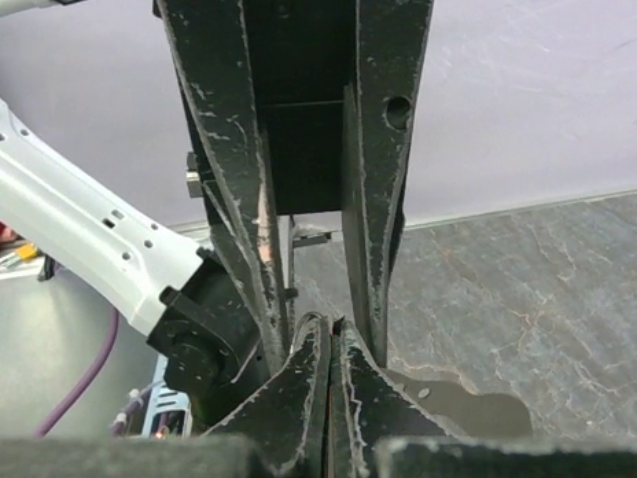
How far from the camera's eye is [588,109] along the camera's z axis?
694 mm

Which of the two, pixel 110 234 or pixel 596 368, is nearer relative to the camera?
pixel 110 234

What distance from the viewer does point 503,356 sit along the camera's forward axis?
0.506 metres

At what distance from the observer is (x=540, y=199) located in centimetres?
76.2

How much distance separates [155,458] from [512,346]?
0.519m

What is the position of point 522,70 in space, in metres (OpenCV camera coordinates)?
(0.229, -0.188, 0.664)

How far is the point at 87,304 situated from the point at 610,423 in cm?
53.4

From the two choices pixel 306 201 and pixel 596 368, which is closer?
pixel 306 201

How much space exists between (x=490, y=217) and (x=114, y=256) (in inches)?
16.88

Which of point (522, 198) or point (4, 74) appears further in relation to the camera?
point (522, 198)

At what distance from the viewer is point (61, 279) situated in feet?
2.333

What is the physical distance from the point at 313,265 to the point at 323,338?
0.527 meters

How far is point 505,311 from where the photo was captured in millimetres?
549

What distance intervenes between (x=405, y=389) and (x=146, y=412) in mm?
229

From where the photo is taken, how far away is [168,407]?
1.720 feet

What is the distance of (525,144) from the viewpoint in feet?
2.358

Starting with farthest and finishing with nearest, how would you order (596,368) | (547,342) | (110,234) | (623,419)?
(547,342)
(596,368)
(623,419)
(110,234)

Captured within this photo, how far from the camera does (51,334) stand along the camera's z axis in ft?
2.074

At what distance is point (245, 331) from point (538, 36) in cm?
46.6

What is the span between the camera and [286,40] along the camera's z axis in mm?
173

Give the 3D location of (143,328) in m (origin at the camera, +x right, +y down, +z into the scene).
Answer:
(-0.121, 0.063, 0.413)

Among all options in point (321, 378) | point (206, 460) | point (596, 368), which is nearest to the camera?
point (206, 460)

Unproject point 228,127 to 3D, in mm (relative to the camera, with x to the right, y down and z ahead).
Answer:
(-24, -30, 160)
